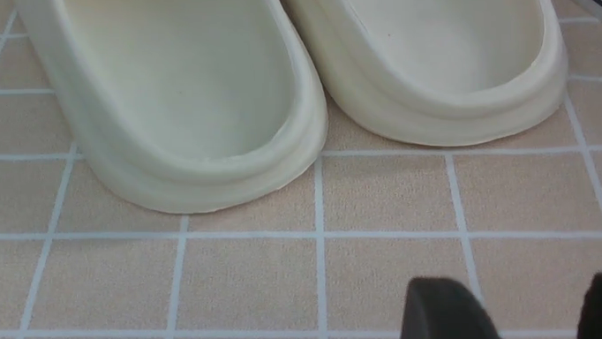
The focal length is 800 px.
i need the depth for the spot at pixel (x=236, y=27) -> 0.317 meters.
i need the depth for the spot at pixel (x=405, y=149) -> 0.306 meters.
i need the depth for the spot at pixel (x=408, y=77) -> 0.286 meters.
